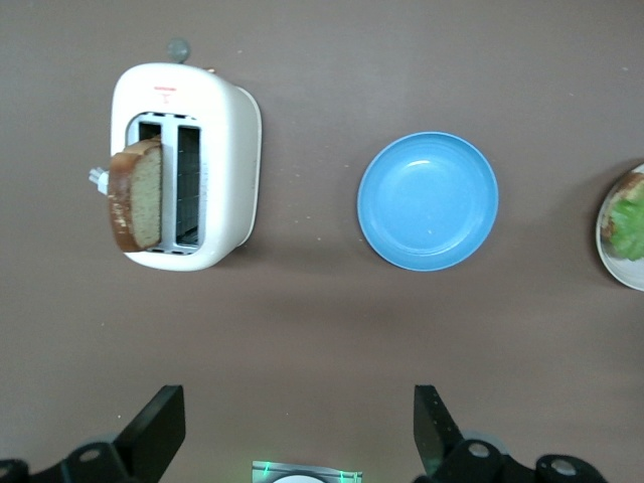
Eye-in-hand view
Considering the gripper fingers open to 40 cm, is the blue plate seen at [428, 195] too wide to fit between them?
No.
Can you tell whether the blue plate seen at [428, 195] is farther from the camera or closer to it than the brown crust seen at [124, 161]?
Farther.
If the ruffled lettuce leaf seen at [627, 215] marks the destination, how far should the blue plate seen at [428, 195] travel left/right, up/down and forward/back as the camera sees it? I need it in cm.
25.8 cm right, 3.2 cm down, 4.6 cm back.
in the frame, does the blue plate seen at [428, 195] sit left or right of the brown crust seen at [124, 161]?
Right.
